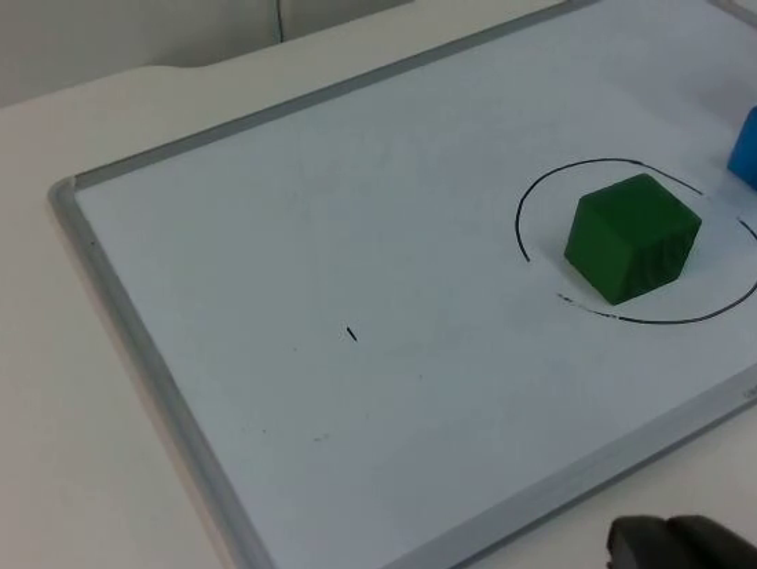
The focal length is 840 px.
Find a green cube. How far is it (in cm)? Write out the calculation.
Pixel: (632, 237)
Endpoints: (589, 195), (673, 279)
Size in the image = √((673 - 589)² + (279 - 195)²) = 119 px
Real size ≈ 7.4 cm
Distance from the camera = focal length · real size / size in the image = 840 · 7.4 / 119 = 52.2 cm
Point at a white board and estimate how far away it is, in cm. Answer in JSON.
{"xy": [380, 453], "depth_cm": 45.2}
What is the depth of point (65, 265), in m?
0.562
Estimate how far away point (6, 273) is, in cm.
56.0
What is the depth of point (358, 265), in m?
0.546
